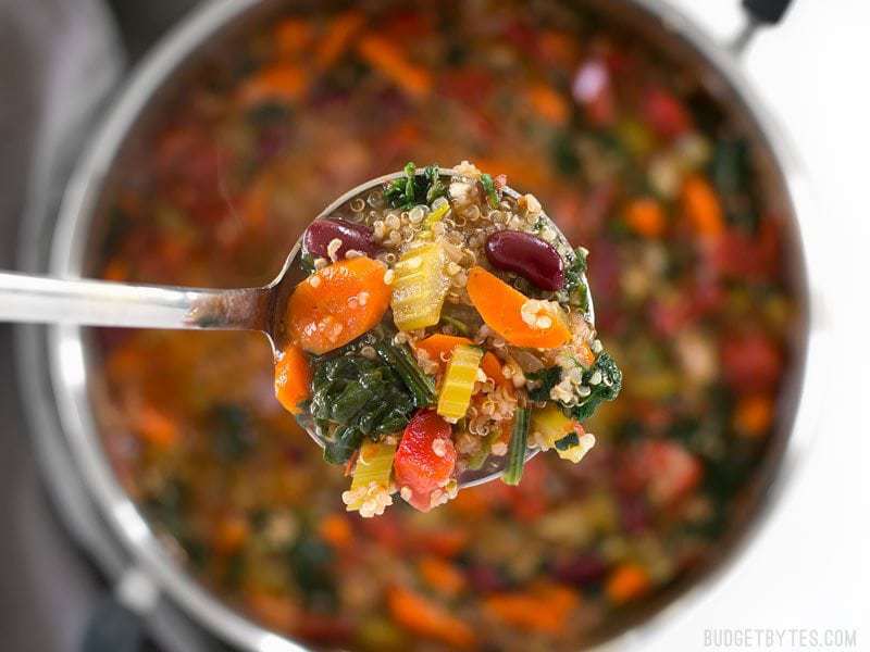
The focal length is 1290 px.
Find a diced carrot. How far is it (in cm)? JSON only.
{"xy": [337, 304], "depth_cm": 28.1}
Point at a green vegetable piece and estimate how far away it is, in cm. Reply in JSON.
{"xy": [517, 448], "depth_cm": 28.8}
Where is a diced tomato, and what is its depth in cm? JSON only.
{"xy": [424, 458], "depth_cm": 27.7}
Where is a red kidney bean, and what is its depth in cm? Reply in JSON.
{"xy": [526, 258], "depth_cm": 27.6}
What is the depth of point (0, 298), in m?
0.247
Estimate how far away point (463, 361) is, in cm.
27.3
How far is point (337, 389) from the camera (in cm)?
28.3
